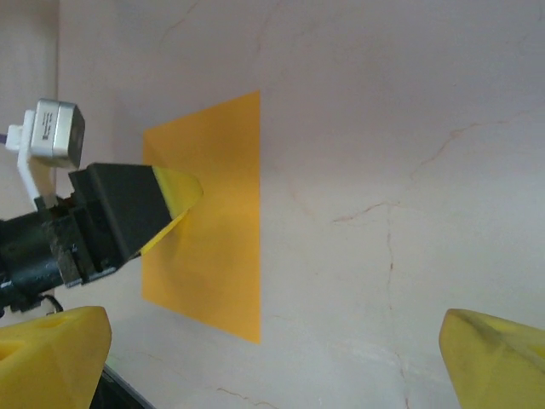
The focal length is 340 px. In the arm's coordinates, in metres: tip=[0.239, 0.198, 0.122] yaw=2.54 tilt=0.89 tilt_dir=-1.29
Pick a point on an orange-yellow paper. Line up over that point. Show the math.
Orange-yellow paper: pixel (201, 270)
Where the gripper would land: (421, 277)
Gap right in the picture ≈ -0.196 m
Gap up in the picture ≈ -0.016 m (measured parallel to the ground, though from here the point appears above the landing spot)
Picture right, in the arm's axes = (cos(yaw), sin(yaw)) = (cos(2.54), sin(2.54)) = (-0.824, 0.566)
Picture up, in the arm's axes = (-sin(yaw), cos(yaw)) = (-0.566, -0.824)
Move = gap right · picture right + gap up · picture up = -0.196 · (-0.824, 0.566) + (-0.016) · (-0.566, -0.824) = (0.171, -0.098) m
New position = tip + move = (0.239, 0.198) + (0.171, -0.098) = (0.410, 0.100) m
Length of the move = √(0.171² + (-0.098)²) = 0.197 m
Lined up before moving (within 0.02 m)? 0.197 ≥ 0.02, so no
